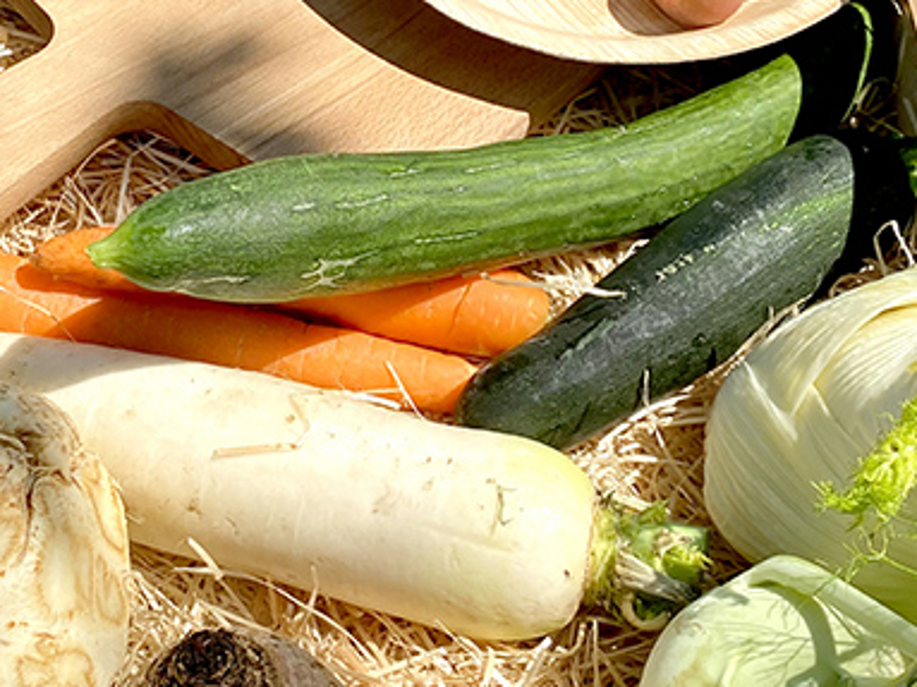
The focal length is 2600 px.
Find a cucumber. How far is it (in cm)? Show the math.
Position in the image: (477, 192)
Endpoints: (104, 264), (858, 92)
Size in the image = √((858 − 104)² + (264 − 92)²) = 773 px
Physical size ≈ 25.9 cm
Distance = focal length × physical size ÷ size in the image = 2600 × 25.9 ÷ 773 = 87.1 cm
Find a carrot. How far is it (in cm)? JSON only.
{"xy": [183, 329], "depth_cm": 89.4}
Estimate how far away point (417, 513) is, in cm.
82.5
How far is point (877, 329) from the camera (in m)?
0.804
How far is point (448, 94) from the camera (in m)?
0.938
